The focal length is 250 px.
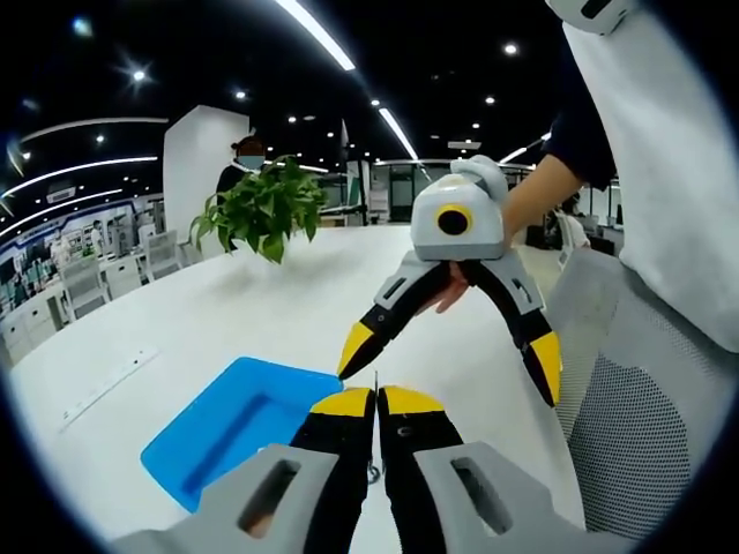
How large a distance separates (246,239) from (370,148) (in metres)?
5.275

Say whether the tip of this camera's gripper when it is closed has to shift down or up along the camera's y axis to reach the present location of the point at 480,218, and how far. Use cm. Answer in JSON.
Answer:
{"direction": "up", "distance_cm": 10.3}

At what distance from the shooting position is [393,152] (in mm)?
5137

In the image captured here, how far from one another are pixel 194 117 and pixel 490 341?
3.666 metres

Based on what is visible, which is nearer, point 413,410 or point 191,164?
point 413,410

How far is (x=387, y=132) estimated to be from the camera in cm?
439.5

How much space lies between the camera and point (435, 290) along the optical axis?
0.222m

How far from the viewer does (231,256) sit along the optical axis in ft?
3.342

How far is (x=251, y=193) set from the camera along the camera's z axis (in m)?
0.548

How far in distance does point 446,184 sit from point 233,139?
3.750 meters

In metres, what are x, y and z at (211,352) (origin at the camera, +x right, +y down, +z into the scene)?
(-0.253, 0.116, 0.307)

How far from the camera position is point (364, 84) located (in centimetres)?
271.6

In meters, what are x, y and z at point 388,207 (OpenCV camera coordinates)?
(0.329, -1.634, 5.426)

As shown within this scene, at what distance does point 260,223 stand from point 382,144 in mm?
5228

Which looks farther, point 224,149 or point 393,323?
point 224,149

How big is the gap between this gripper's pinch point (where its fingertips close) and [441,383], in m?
0.167

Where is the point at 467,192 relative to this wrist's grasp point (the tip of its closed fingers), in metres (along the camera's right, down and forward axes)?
(0.064, -0.121, 0.044)

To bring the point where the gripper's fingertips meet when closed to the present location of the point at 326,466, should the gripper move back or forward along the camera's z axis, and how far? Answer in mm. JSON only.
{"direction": "back", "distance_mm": 67}

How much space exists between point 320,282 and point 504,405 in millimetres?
509

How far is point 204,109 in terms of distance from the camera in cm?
201.7

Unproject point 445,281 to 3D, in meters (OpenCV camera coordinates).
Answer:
(0.066, 0.002, 0.221)

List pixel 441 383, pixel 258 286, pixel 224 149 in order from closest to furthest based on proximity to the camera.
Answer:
pixel 441 383 < pixel 258 286 < pixel 224 149

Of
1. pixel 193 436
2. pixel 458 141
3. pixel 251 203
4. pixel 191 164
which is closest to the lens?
pixel 193 436

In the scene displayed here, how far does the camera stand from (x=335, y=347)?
33.4 centimetres

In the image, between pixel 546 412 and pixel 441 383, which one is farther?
pixel 441 383

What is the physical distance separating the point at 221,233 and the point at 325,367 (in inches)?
19.94

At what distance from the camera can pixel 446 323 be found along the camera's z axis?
0.384 meters
